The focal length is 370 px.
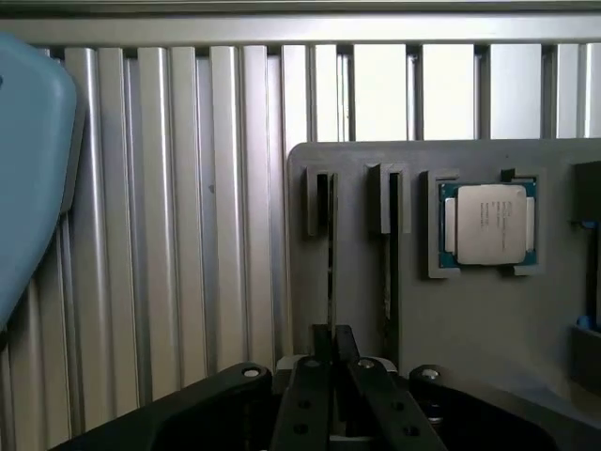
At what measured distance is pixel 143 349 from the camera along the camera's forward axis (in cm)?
21.3

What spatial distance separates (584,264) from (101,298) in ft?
0.909

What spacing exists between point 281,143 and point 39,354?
0.606 ft

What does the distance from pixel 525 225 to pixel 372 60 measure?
0.123m

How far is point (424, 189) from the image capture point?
199 millimetres

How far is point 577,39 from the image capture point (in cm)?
21.2

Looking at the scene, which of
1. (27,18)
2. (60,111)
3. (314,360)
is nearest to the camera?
(314,360)

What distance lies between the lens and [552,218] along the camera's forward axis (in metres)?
0.208

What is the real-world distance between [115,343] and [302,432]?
17.3 cm

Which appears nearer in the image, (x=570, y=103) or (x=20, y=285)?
(x=20, y=285)

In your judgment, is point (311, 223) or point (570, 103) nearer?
point (311, 223)

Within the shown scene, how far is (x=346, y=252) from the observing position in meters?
0.207

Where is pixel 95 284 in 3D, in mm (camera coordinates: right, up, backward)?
(-116, -31, -209)

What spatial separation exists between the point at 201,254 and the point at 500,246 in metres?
0.164

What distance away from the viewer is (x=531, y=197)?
194 millimetres

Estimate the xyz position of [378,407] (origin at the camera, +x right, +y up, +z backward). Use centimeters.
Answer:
(1.8, -4.0, -8.3)

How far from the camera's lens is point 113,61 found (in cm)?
20.5

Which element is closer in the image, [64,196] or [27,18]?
[64,196]

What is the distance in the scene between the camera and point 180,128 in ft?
0.685

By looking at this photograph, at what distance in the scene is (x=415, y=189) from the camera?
0.670ft

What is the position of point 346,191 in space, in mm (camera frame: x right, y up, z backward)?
(26, 21, -205)

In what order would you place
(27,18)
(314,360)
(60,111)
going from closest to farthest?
(314,360)
(60,111)
(27,18)

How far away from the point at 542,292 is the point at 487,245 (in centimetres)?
5.1
